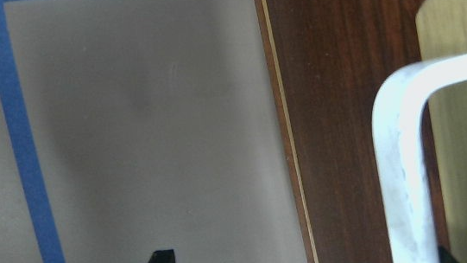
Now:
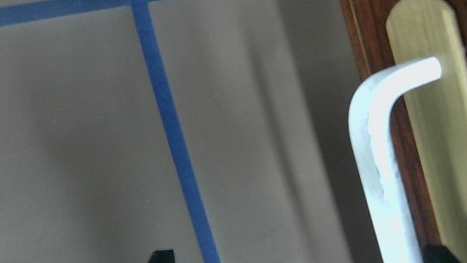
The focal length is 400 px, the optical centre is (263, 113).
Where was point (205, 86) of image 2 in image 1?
[73, 105]
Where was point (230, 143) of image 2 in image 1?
[101, 173]
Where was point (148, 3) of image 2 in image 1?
[4, 4]
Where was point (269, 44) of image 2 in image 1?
[160, 60]
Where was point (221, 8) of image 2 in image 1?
[100, 14]
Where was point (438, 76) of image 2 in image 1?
moved
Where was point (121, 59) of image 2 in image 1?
out of view
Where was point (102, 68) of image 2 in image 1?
out of view
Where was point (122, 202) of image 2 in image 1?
out of view
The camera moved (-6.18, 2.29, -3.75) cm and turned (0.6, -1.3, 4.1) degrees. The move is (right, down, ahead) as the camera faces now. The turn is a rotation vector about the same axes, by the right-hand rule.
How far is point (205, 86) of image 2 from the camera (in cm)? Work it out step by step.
Same point in image 1: (73, 105)
Lens distortion: small
Corrected for the turn = (73, 105) rotated by (-0.6, 1.3, -4.1) degrees = (84, 122)
Disparity in x = 84 - 205 = -121 px
Pixels from centre = 84 - 263 = -179 px
Depth = (focal length · move right - pixels from centre · move ahead) / disparity = (400 · (-6.18) - (-179) · (-3.75)) / (-121) = (-2472 - 671.25) / (-121) = -3143.25 / (-121) = 26.0 cm
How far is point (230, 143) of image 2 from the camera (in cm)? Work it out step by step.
Same point in image 1: (101, 173)
Lens distortion: small
Corrected for the turn = (101, 173) rotated by (-0.6, 1.3, -4.1) degrees = (116, 188)
Disparity in x = 116 - 230 = -114 px
Pixels from centre = 116 - 263 = -147 px
Depth = (focal length · move right - pixels from centre · move ahead) / disparity = (400 · (-6.18) - (-147) · (-3.75)) / (-114) = (-2472 - 551.25) / (-114) = -3023.25 / (-114) = 26.5 cm
